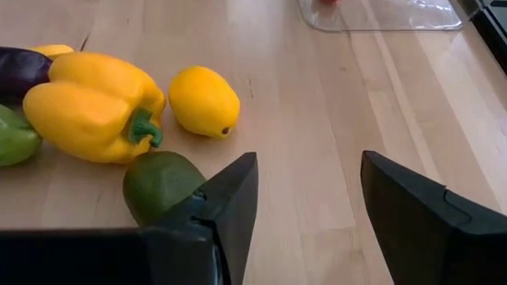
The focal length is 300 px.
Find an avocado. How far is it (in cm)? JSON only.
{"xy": [160, 183], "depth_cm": 19.1}
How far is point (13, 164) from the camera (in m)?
0.227
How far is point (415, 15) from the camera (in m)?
0.402
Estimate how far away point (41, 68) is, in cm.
23.7
